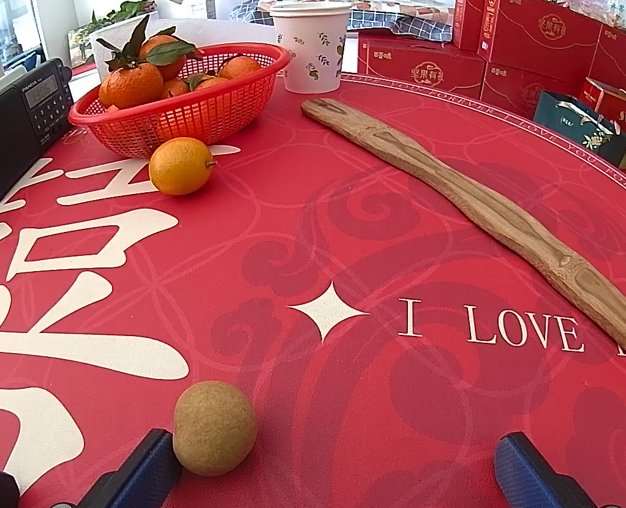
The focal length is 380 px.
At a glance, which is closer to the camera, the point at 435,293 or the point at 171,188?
the point at 435,293

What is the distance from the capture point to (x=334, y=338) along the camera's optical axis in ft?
0.444

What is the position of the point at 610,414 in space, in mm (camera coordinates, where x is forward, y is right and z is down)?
(102, 115, 56)

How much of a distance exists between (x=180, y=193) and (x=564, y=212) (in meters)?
0.225

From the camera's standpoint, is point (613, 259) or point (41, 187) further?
point (41, 187)

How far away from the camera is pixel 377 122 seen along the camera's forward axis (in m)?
0.253

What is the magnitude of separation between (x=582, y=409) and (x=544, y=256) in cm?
7.4

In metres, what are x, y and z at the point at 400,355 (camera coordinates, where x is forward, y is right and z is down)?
(0.129, 0.031, 0.036)

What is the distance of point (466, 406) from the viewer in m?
0.112

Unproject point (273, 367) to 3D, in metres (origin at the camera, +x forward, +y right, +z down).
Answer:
(0.127, -0.014, 0.039)

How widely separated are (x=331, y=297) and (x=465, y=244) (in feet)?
0.238

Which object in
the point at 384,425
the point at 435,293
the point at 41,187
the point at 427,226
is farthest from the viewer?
the point at 41,187

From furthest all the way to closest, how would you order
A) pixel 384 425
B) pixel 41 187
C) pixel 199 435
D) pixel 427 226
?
pixel 41 187 → pixel 427 226 → pixel 384 425 → pixel 199 435

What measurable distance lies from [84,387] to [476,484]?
147 mm

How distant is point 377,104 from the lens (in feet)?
0.990

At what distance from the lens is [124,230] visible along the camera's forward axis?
0.192 meters

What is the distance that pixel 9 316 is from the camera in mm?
153

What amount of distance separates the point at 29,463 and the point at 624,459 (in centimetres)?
22.8

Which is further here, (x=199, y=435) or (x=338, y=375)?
(x=338, y=375)

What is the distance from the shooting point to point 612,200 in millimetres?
211

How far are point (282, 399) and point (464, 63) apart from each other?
1309 millimetres

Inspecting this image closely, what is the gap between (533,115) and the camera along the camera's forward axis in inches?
44.37

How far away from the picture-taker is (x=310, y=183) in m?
0.210
